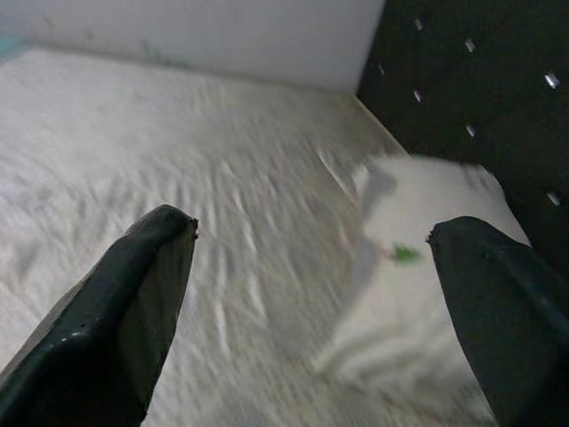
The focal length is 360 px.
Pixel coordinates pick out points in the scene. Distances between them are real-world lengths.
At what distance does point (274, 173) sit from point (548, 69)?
0.627m

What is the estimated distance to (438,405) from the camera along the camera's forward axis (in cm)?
48.1

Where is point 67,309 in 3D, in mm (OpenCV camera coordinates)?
(-35, 16, 59)

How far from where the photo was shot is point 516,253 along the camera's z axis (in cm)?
7.4

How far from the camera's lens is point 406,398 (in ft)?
1.581

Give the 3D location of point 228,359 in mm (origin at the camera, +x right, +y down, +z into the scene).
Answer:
(-76, 204, 498)

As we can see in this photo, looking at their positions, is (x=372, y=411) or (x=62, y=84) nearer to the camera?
(x=372, y=411)

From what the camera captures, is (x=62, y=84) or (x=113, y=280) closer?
(x=113, y=280)

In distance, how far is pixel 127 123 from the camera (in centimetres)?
95.0

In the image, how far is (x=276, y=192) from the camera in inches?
33.09

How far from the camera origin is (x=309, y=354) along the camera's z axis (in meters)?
0.532

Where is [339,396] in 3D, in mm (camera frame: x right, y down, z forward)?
(76, 251, 492)

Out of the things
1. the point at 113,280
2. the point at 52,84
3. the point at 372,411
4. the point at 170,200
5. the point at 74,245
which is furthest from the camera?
the point at 52,84

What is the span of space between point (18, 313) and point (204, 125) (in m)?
0.670

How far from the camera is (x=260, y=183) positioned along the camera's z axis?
858 mm

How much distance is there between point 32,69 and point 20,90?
0.154 meters

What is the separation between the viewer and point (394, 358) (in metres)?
0.466

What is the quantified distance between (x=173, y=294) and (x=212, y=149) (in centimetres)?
87.8

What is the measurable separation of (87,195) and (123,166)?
0.387 ft

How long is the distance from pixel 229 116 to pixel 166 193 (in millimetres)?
441

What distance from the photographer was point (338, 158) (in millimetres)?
1040

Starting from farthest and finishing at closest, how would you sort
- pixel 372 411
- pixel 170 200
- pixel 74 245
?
pixel 170 200 → pixel 74 245 → pixel 372 411

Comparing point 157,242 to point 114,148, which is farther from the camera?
point 114,148
